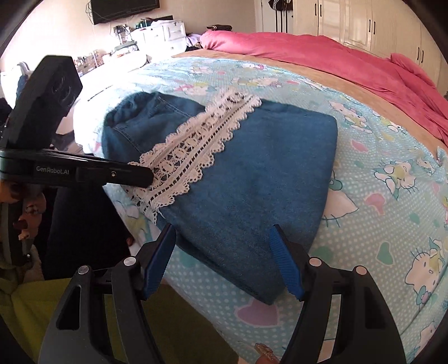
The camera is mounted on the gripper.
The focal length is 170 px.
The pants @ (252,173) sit 0.152 meters from the camera.
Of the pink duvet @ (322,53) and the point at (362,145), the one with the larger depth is the pink duvet @ (322,53).
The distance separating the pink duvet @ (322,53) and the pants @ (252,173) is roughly 0.755 meters.
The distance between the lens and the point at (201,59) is 0.612 meters.
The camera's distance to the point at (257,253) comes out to 0.112 meters.
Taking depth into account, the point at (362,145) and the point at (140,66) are 1.757 meters apart.
